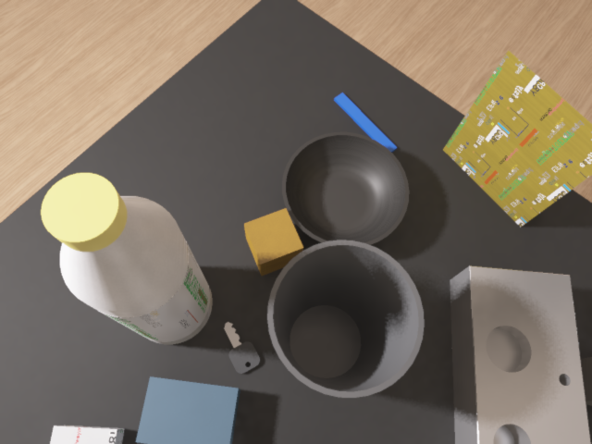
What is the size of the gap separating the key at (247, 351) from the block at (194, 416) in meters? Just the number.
0.011
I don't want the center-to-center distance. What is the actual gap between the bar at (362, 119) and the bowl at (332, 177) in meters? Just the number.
0.024
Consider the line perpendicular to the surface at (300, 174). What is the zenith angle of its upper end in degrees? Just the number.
52
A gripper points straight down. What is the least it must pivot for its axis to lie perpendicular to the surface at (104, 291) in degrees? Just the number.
65
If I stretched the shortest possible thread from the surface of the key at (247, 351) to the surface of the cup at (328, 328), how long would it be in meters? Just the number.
0.020
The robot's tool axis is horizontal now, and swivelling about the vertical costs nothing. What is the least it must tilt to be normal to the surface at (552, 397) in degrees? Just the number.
90
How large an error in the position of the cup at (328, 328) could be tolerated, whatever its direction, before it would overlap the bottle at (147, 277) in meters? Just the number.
0.047
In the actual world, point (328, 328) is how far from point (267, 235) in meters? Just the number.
0.085
